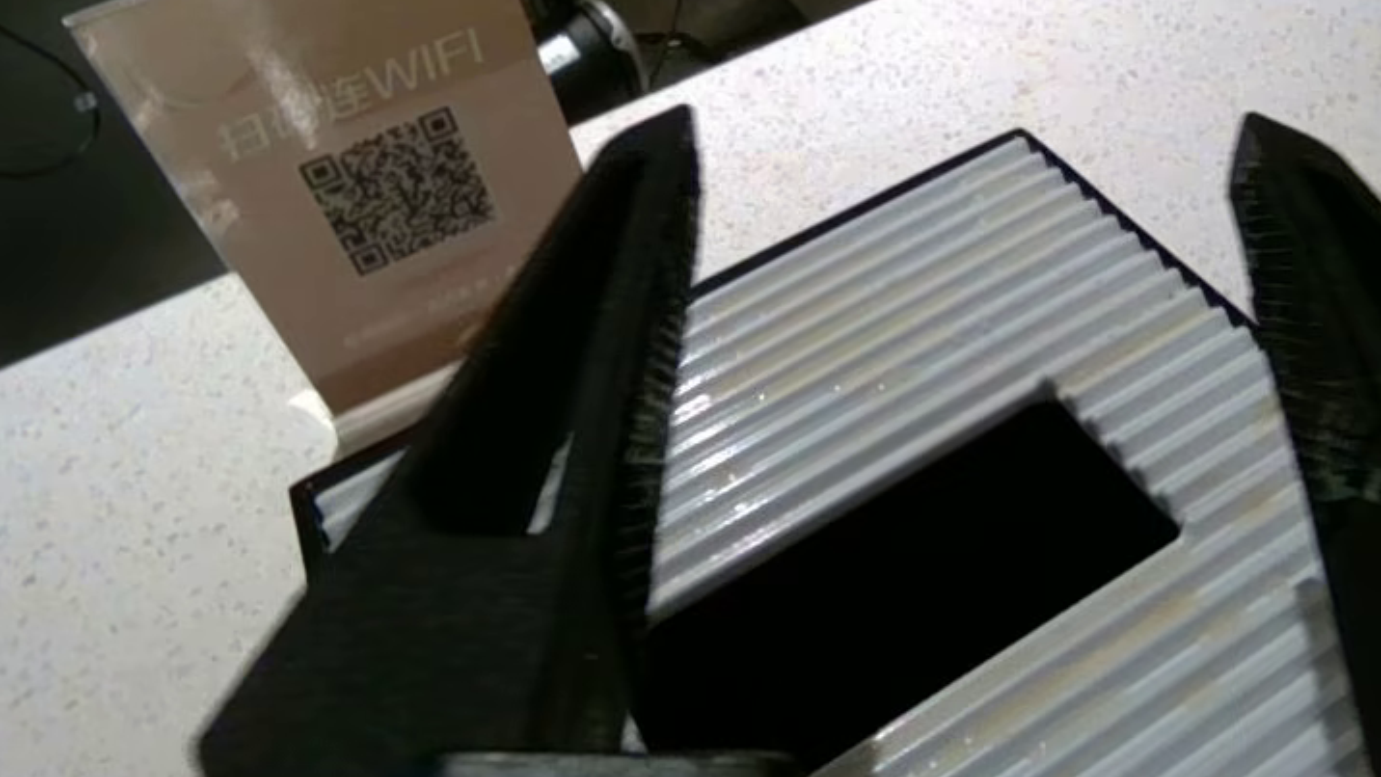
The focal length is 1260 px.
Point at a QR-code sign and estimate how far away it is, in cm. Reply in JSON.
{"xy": [402, 191], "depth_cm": 36.5}
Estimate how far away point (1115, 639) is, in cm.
15.6
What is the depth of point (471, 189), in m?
0.38
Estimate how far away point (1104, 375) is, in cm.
18.4
